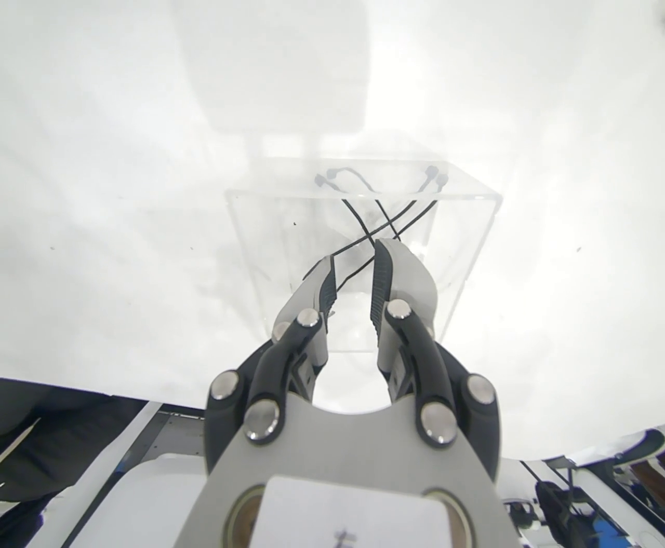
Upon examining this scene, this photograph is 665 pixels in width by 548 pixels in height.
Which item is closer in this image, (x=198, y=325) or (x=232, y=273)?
(x=232, y=273)

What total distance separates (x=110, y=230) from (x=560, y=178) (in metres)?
0.239

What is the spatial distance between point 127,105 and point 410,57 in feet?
0.379

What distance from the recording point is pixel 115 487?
25.3 centimetres

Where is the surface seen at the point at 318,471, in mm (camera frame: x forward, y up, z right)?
(49, -46, -7)

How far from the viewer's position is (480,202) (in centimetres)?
12.3

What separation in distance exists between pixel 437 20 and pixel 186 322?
0.223m

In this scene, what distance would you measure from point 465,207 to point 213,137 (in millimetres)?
128

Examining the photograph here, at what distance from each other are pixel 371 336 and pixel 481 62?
0.176m

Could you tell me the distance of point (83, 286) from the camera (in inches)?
5.86

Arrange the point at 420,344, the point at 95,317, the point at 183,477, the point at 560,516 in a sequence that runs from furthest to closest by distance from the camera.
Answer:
the point at 560,516 → the point at 183,477 → the point at 95,317 → the point at 420,344

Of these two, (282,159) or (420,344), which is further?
(282,159)

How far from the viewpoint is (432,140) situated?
0.346 feet

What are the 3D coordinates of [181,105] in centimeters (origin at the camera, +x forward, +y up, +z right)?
(9.6, 6.2, -7.1)

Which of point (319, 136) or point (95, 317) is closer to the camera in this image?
point (319, 136)

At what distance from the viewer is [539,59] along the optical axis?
0.090 meters

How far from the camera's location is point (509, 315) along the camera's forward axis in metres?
0.178

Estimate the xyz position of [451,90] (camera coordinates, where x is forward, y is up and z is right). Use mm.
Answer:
(95, 68, 41)

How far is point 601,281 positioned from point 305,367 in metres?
0.205

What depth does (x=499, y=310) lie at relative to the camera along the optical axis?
0.572 feet

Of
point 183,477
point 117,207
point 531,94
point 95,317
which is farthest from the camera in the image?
point 183,477

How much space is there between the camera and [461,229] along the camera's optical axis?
0.133 metres

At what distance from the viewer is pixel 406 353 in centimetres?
7.3
